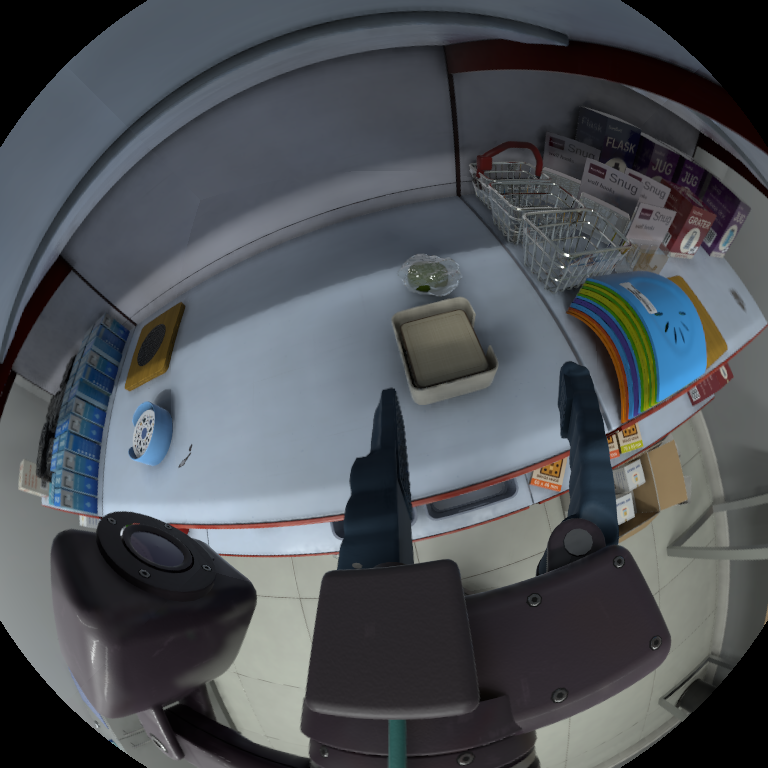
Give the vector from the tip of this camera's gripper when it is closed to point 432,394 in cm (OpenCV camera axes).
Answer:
(3.6, -0.7, 6.6)

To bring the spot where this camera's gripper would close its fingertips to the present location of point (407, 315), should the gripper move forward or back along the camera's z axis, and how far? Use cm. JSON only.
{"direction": "forward", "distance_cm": 10.6}

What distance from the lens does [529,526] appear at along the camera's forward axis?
0.96 m

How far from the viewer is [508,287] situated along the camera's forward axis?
338 millimetres

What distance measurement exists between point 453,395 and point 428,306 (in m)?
0.10

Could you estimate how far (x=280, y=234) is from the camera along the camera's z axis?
47.7 centimetres

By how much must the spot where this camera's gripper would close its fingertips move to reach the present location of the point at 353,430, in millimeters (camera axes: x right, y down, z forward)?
(-46, 34, 92)

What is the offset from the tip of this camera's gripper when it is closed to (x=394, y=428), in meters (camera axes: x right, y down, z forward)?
(-0.007, 0.007, -0.054)

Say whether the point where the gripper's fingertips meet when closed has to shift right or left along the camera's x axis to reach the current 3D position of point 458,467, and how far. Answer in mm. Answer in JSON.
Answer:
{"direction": "right", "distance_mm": 62}

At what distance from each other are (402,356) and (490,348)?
0.302ft

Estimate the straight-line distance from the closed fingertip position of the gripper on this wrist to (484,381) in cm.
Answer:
11.4

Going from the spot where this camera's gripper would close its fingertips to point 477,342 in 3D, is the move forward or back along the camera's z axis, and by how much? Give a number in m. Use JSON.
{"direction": "forward", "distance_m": 0.076}

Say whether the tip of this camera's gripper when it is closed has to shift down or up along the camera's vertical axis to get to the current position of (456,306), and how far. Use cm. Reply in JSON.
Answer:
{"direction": "up", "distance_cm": 11.0}

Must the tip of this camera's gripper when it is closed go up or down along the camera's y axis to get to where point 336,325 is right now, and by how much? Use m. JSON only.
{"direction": "up", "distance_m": 0.097}

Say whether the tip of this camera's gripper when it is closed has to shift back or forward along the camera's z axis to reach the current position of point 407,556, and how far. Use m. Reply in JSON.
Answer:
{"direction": "back", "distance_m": 0.109}

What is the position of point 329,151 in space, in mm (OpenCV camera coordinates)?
(-95, -405, 345)

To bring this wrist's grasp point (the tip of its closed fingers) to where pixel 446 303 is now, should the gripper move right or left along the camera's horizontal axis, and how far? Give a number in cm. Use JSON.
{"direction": "right", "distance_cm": 6.0}

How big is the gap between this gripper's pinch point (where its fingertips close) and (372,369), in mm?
127

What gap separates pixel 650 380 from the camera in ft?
0.58

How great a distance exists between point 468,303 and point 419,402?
0.415ft
